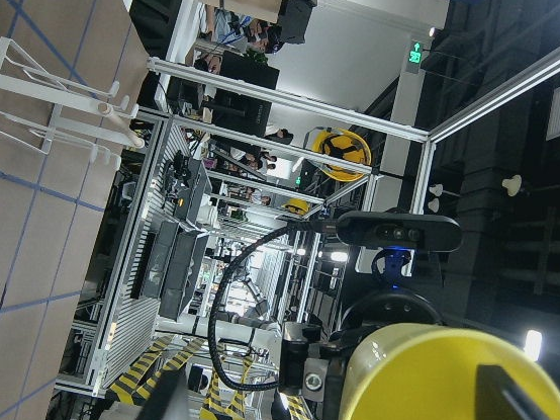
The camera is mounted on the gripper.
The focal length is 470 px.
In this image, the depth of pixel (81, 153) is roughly 109 centimeters.
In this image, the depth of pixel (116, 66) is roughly 119 centimeters.
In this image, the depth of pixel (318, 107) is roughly 149 centimeters.
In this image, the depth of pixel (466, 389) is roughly 14 centimeters.
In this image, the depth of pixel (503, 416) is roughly 11 centimeters.
